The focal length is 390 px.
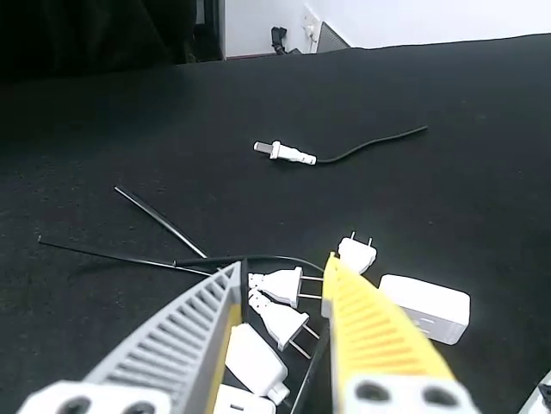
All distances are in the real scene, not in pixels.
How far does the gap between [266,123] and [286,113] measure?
2.7cm

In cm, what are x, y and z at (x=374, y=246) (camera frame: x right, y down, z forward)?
(7.8, 3.1, 28.5)

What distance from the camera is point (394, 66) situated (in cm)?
46.5

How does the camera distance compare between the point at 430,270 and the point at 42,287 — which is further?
the point at 430,270

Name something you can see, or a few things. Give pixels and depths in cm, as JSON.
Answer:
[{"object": "white socket", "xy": [426, 305], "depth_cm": 22.2}]

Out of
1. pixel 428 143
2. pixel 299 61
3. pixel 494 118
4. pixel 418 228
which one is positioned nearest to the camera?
pixel 418 228

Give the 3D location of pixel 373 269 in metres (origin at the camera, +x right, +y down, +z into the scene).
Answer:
(0.074, 0.046, 0.271)

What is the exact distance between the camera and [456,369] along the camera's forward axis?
9.02 inches

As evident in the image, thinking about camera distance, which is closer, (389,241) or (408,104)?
(389,241)

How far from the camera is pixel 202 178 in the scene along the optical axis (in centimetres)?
31.8

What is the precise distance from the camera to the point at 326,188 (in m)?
0.32

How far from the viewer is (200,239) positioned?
0.28m

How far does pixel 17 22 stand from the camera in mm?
379

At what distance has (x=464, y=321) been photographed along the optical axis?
0.22 meters

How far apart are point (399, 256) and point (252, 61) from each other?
28.4cm

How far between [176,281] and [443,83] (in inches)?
14.78

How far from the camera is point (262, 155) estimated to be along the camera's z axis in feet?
1.12

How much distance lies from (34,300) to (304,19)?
134.0 cm
